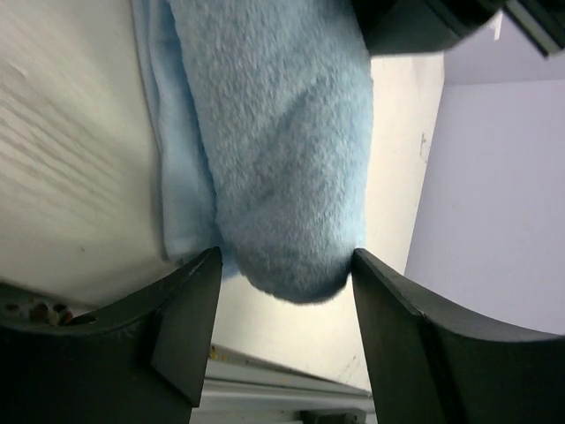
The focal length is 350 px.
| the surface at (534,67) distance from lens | 0.737 metres |
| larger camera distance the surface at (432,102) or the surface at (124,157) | the surface at (432,102) |
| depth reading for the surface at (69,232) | 0.109 metres |
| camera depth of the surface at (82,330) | 0.058 metres |
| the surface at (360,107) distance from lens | 0.126 metres |
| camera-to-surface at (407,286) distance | 0.101 metres |
